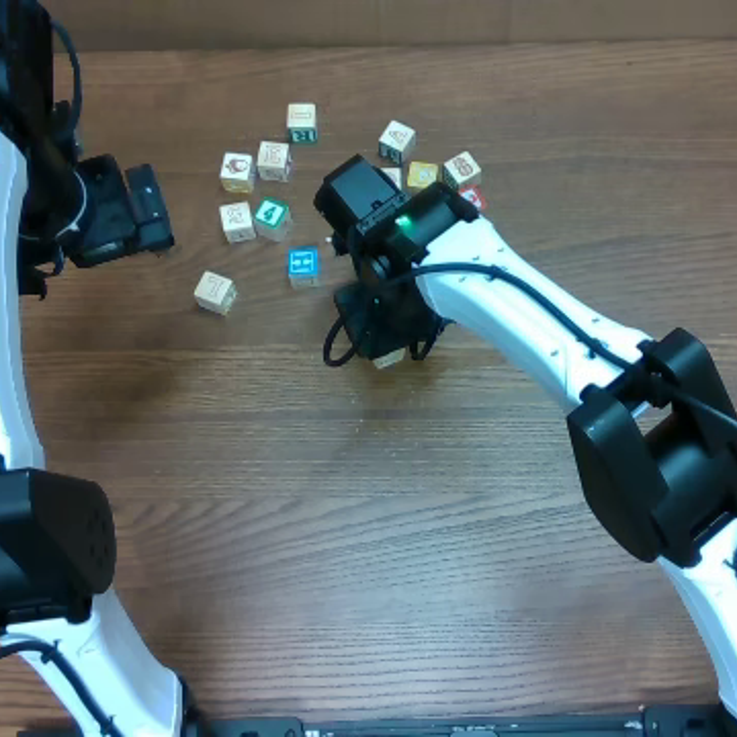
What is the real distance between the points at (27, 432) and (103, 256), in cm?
21.9
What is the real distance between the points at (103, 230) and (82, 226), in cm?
1.5
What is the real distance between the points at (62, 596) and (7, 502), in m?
0.091
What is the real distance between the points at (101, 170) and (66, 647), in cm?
32.4
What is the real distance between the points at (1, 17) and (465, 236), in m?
0.315
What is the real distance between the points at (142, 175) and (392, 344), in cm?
25.9
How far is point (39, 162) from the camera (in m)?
0.560
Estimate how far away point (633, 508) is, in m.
0.542
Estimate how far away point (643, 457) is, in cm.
53.7
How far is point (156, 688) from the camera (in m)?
0.658
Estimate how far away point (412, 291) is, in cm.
68.0
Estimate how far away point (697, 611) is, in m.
0.630
